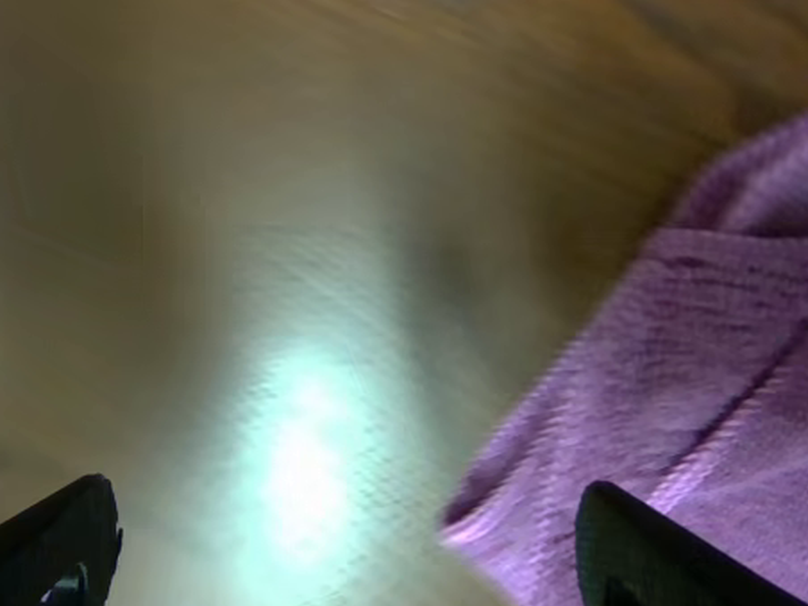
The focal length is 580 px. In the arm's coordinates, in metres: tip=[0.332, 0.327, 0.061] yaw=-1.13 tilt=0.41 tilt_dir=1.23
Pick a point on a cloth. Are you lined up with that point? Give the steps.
Cloth: pixel (726, 401)
Spot straight below the gripper: (416, 402)
Offset right in the picture: about 0.074 m
Offset up in the picture: about 0.007 m
Picture right, in the arm's axes = (cos(yaw), sin(yaw)) = (cos(-1.13), sin(-1.13)) = (0.427, -0.904)
Picture up, in the arm's axes = (-sin(yaw), cos(yaw)) = (0.904, 0.427)
Move = offset right * picture right + offset up * picture up = 0.074 * (0.427, -0.904) + 0.007 * (0.904, 0.427) = (0.038, -0.064) m
Target = tip + move = (0.332, 0.327) + (0.038, -0.064) = (0.370, 0.263) m
Distance to move = sqrt(0.038^2 + (-0.064)^2) = 0.074 m
Lined up (within 0.02 m)? 0.074 >= 0.02, so no
